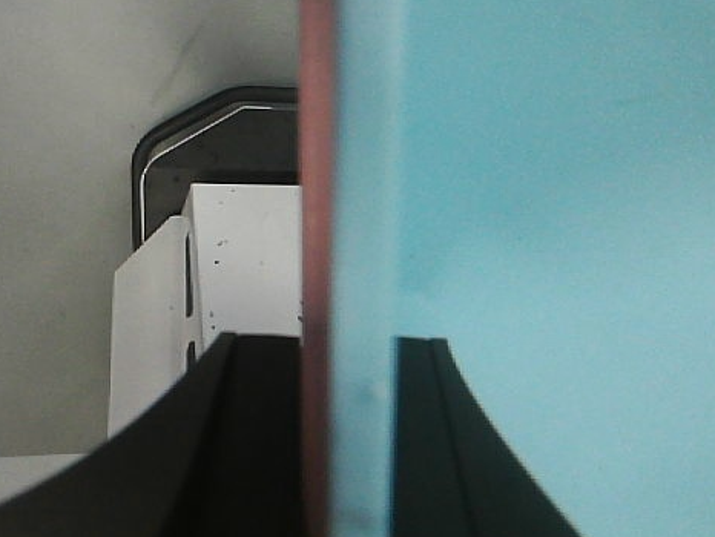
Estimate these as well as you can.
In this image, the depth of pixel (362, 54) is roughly 7.8 cm.
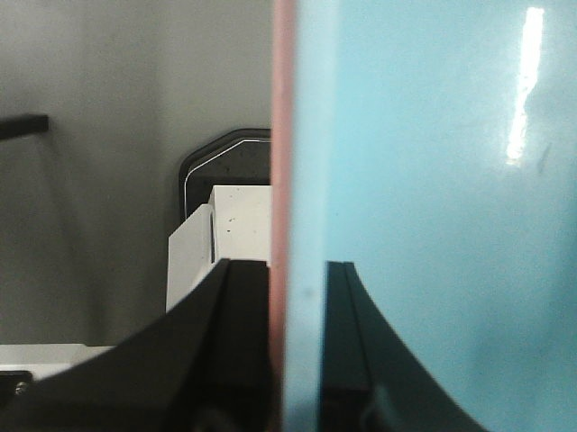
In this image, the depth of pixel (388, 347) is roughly 8.3 cm.
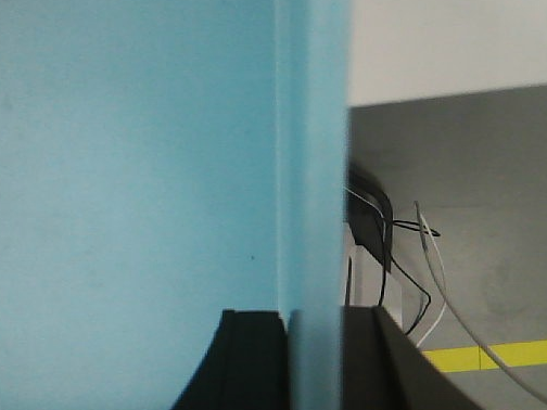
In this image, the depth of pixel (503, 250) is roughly 100.7 cm.
